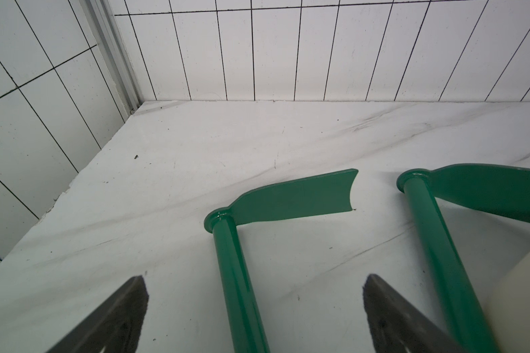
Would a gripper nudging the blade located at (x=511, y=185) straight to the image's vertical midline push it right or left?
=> Left
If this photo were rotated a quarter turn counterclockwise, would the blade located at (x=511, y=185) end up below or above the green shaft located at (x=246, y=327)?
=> Above
